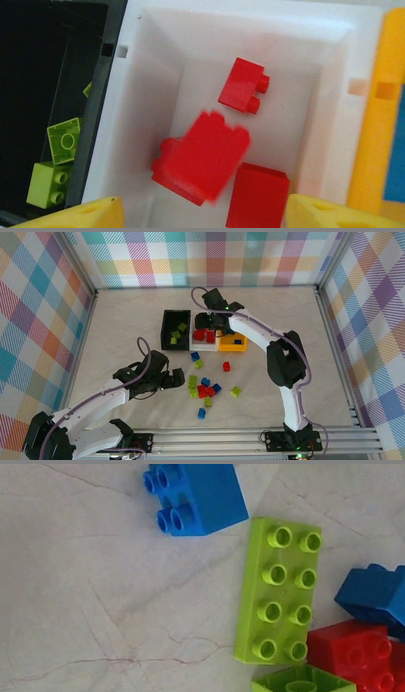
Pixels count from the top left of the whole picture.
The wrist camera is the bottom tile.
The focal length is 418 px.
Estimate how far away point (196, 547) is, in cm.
17.8
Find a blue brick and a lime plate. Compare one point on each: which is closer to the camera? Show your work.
Blue brick: pixel (196, 484), depth: about 14.2 cm
Lime plate: pixel (278, 591), depth: about 18.0 cm
Depths: 14.2 < 18.0
Closer to the camera: blue brick
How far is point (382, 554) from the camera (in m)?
0.21
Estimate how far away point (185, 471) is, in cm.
14.1
